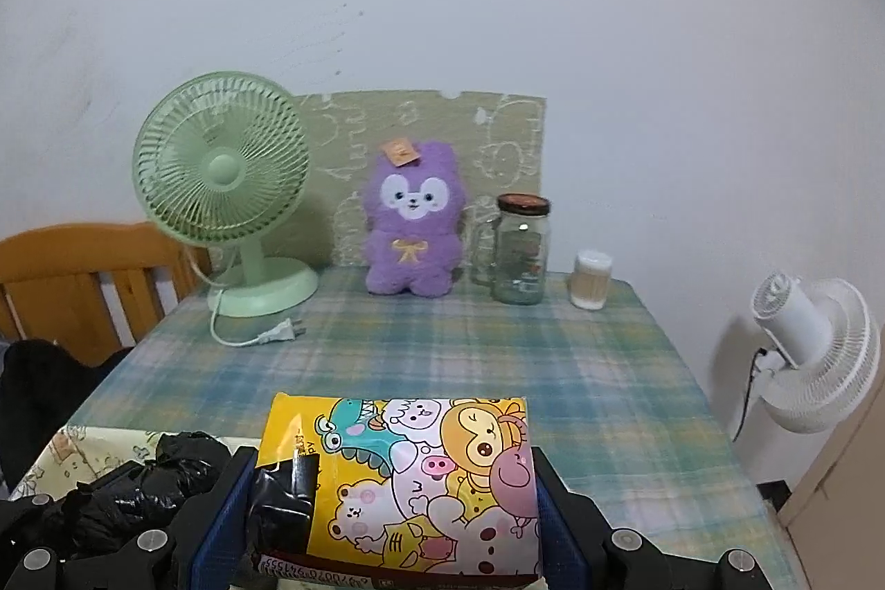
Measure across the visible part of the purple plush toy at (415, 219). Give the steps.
True span ≈ 12.2 cm
Edges: (369, 219), (458, 219)
Span in the image = 458 - 369 = 89 px
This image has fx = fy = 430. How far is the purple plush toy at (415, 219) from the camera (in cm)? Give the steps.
Distance from the camera = focal length × true span / span in the image = 430 × 12.2 / 89 = 58.9 cm
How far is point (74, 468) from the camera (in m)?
0.233
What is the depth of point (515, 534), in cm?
8.7
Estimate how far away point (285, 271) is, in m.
0.637
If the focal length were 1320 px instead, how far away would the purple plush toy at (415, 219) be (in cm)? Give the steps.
Distance from the camera = focal length × true span / span in the image = 1320 × 12.2 / 89 = 180.9 cm
